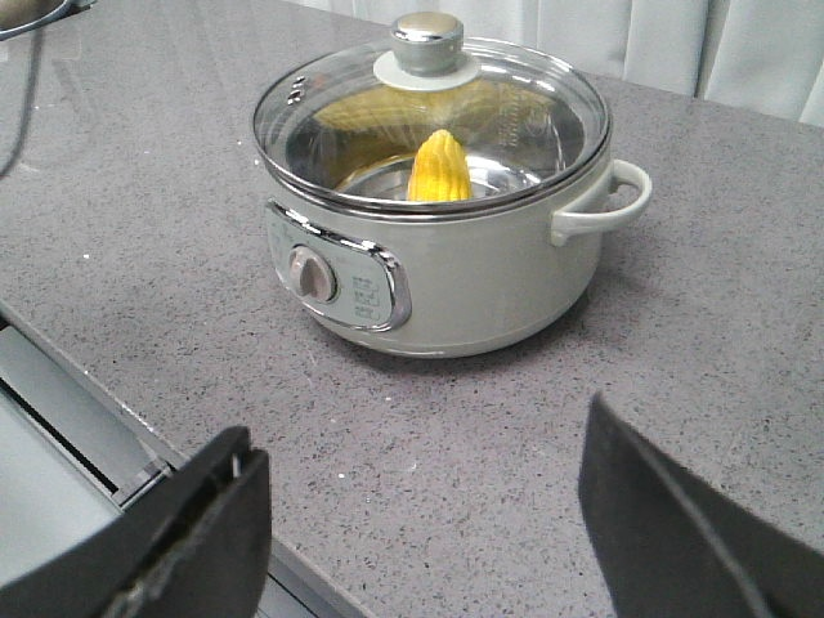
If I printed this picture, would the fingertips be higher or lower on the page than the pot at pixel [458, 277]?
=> Lower
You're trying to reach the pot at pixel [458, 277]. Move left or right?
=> Right
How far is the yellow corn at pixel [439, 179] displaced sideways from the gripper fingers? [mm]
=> Right: 17 millimetres
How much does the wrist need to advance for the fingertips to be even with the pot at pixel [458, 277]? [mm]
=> 258 millimetres
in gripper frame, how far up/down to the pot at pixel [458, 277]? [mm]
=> Down: 52 millimetres
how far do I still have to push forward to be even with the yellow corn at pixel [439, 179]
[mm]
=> 363 millimetres
